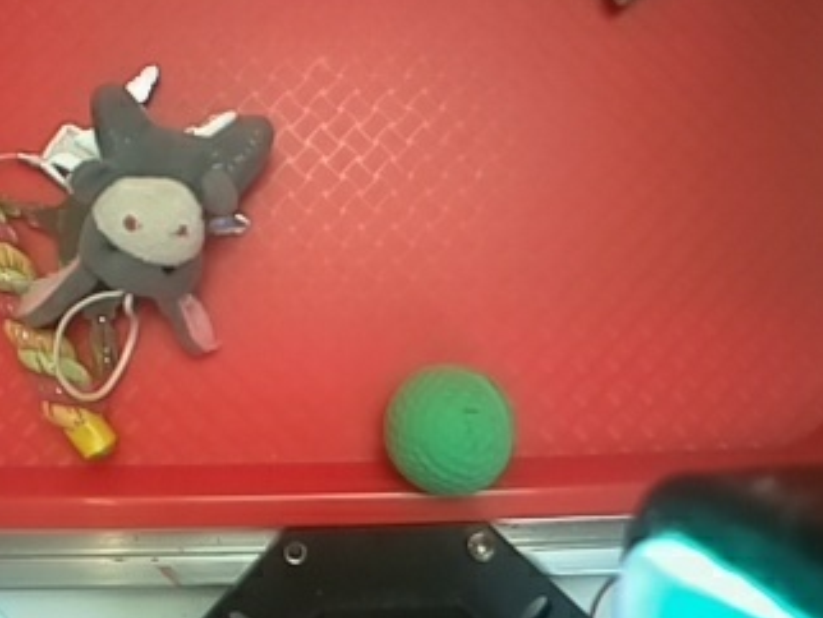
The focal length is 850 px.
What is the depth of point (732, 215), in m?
0.292
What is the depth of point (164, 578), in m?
0.286
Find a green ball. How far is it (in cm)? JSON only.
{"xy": [448, 425], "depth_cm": 25.6}
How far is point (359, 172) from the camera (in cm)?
29.1
